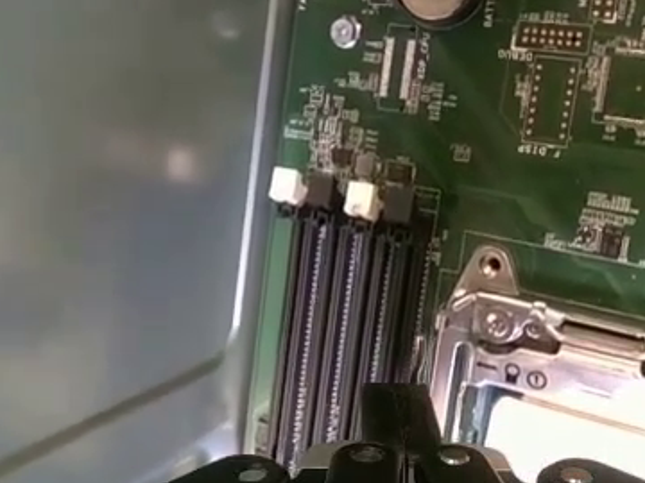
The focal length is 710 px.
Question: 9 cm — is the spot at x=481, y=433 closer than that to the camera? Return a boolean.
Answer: false

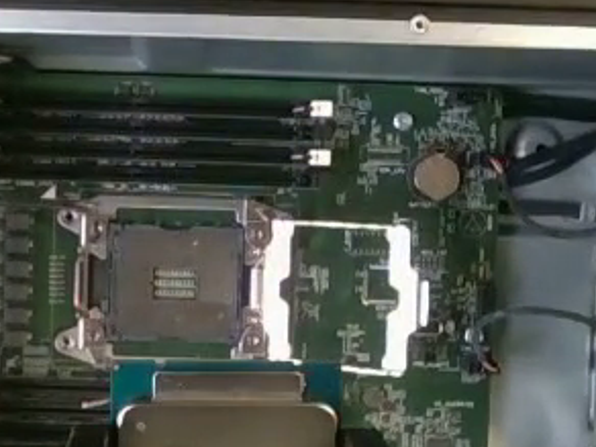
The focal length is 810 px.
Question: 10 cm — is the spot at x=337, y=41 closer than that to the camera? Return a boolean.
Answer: false

